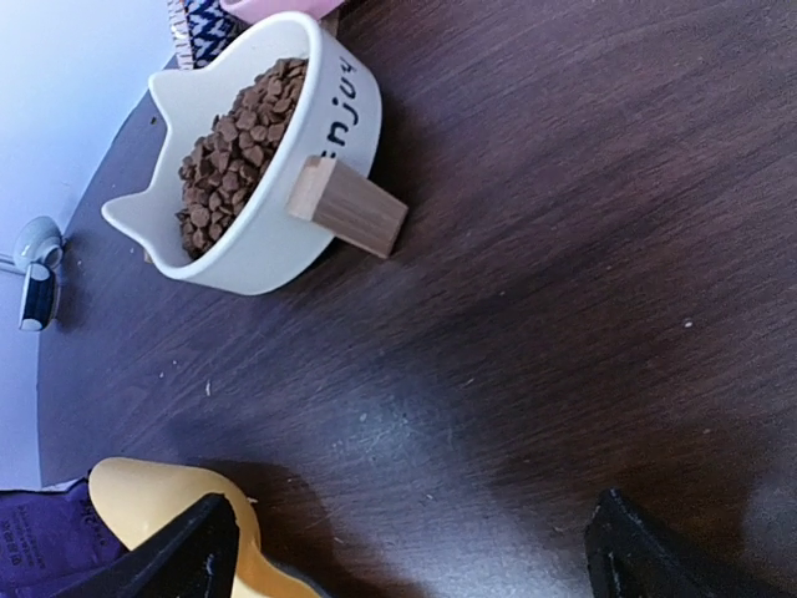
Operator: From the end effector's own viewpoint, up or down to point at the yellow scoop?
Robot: down
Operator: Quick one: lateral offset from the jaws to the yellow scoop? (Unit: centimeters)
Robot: left by 12.0
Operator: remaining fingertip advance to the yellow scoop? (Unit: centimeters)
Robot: 3.6
